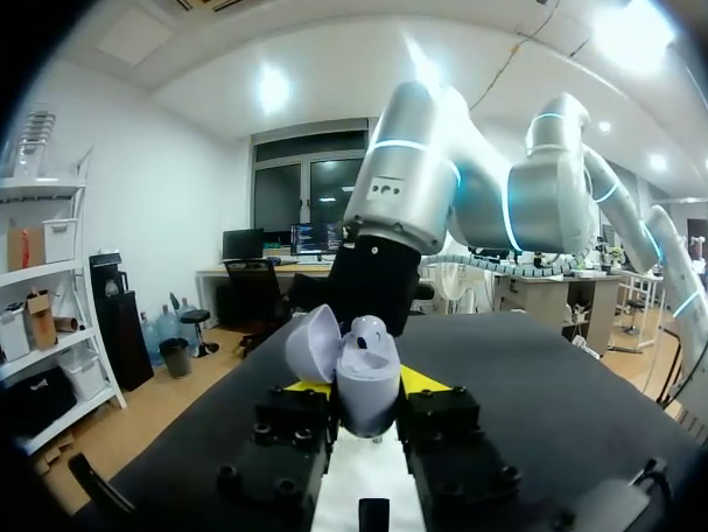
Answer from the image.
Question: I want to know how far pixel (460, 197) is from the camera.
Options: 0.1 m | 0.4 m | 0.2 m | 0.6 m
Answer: 0.2 m

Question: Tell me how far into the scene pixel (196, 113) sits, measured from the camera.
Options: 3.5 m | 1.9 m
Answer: 1.9 m

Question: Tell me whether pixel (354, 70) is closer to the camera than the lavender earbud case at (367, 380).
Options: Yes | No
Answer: No

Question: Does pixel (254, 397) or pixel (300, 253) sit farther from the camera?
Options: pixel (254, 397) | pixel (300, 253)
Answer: pixel (300, 253)

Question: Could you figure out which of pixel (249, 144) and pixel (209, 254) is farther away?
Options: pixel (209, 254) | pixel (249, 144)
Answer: pixel (249, 144)

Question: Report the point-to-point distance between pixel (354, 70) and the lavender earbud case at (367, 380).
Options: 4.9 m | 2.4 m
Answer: 2.4 m

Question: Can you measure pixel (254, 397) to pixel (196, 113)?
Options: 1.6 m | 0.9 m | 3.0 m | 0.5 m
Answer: 3.0 m

